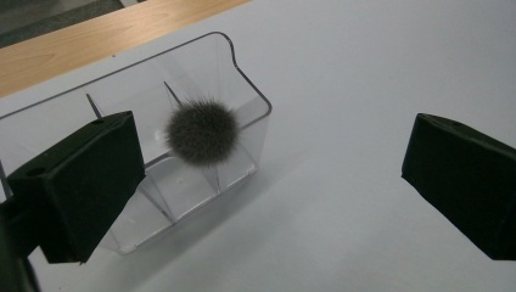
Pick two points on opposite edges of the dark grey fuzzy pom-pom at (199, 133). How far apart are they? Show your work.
Real size ≈ 2.7 cm
Edge pixels: (166, 133), (239, 133)
Size in pixels = 239 - 166 = 73 px
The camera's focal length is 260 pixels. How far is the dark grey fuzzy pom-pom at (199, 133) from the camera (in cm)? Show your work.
Depth = focal length · real size / size in pixels = 260 · 2.7 / 73 = 9.6 cm
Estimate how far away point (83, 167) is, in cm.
6.2
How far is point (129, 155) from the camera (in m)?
0.080
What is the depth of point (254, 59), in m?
0.293
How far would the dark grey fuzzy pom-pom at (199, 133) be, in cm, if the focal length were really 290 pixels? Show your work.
Depth = focal length · real size / size in pixels = 290 · 2.7 / 73 = 10.7 cm
